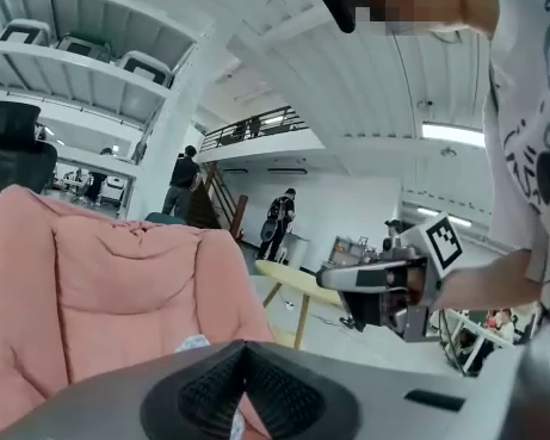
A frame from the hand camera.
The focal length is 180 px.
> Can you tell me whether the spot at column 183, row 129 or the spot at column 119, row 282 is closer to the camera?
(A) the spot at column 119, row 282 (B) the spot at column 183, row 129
(A) the spot at column 119, row 282
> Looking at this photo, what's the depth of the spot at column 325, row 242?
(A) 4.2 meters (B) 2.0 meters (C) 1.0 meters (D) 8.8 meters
(A) 4.2 meters
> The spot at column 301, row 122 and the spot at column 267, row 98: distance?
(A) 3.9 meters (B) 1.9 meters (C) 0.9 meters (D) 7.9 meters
(A) 3.9 meters
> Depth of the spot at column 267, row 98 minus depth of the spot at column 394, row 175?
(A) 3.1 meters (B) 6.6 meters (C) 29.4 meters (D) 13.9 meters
(A) 3.1 meters
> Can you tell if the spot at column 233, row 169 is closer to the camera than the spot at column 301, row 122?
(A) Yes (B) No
(B) No
